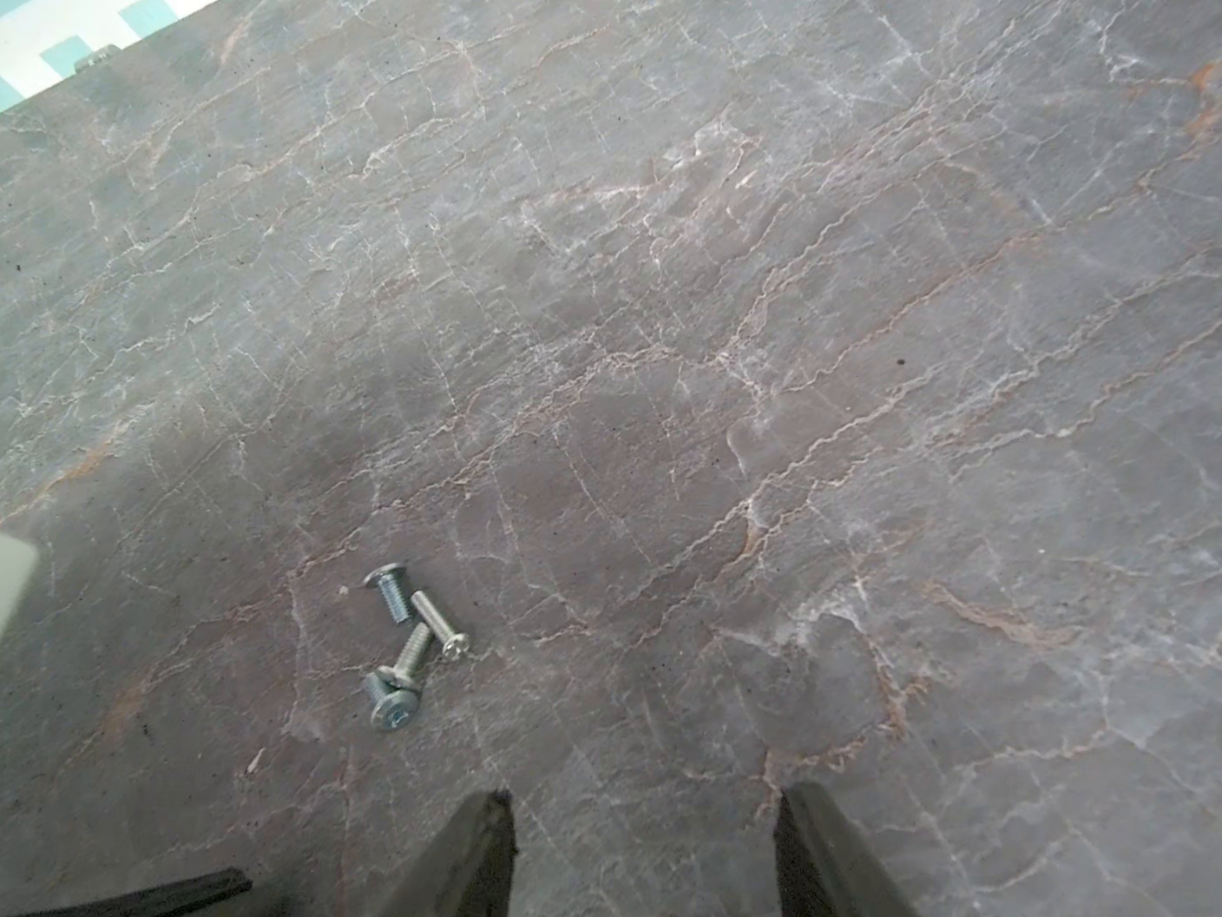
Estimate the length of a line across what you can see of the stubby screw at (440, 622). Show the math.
True span: about 2.2 cm
Edge pixels: (421, 590), (461, 656)
Span in the image = sqrt((461 - 421)^2 + (656 - 590)^2) = 77 px
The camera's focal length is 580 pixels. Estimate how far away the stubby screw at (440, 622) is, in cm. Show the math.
Distance from the camera = focal length * true span / span in the image = 580 * 2.2 / 77 = 16.6 cm
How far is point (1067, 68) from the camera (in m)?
0.178
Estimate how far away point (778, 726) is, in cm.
13.3
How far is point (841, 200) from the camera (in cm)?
18.1
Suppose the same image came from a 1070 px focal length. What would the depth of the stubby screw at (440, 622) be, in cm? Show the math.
Distance from the camera = focal length * true span / span in the image = 1070 * 2.2 / 77 = 30.6 cm
